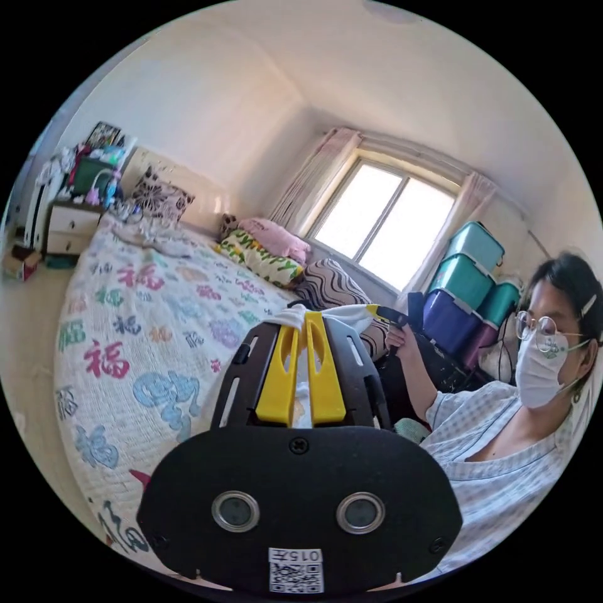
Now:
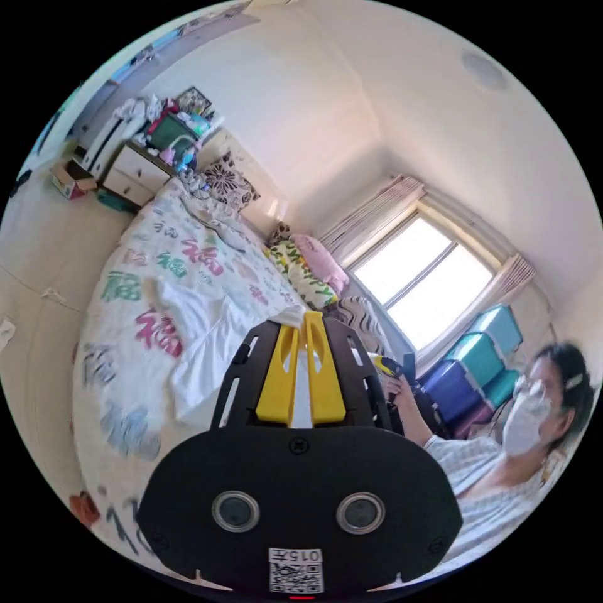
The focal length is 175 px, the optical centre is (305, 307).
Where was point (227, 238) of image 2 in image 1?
[166, 250]
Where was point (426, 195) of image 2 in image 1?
[363, 140]
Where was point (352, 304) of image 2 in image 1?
[319, 268]
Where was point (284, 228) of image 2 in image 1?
[230, 219]
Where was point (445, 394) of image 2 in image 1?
[440, 326]
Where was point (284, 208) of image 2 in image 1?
[227, 200]
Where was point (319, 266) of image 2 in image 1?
[274, 242]
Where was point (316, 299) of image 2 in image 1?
[280, 276]
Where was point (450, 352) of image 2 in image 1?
[433, 283]
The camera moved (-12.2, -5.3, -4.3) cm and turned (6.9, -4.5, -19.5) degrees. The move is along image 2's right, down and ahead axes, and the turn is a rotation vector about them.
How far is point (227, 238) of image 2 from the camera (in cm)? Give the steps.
Match in image 1: (166, 250)
Lens distortion: too large to triangulate
Estimated depth ~ 89.7 cm
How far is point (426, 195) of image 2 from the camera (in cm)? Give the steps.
Match in image 1: (363, 140)
Lens distortion: too large to triangulate
Estimated depth ~ 182.9 cm
